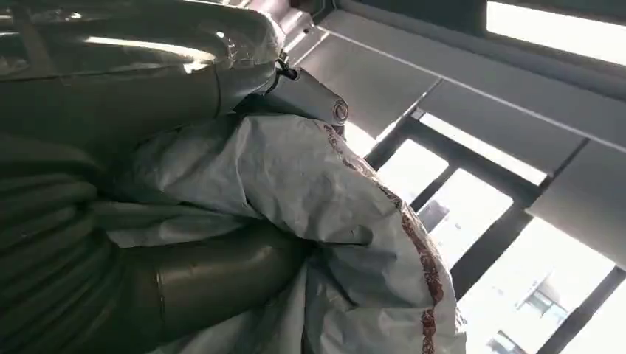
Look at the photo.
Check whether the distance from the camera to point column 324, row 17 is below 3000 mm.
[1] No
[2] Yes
[1]
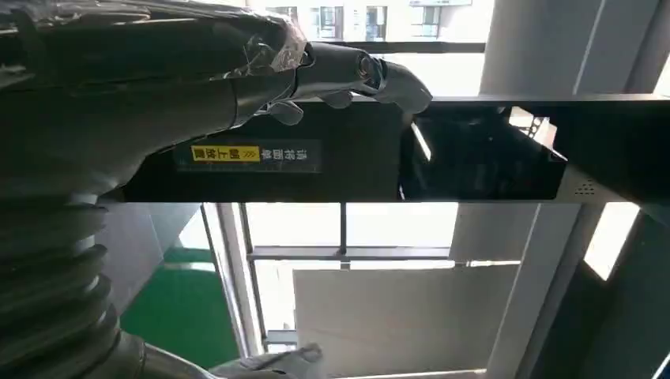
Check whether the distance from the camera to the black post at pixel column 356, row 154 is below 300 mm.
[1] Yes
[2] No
[2]
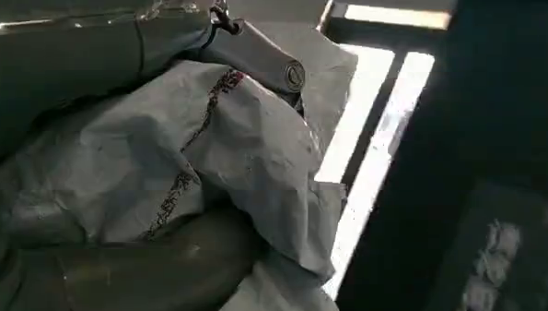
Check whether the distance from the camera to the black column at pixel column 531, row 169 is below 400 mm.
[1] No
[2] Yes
[2]
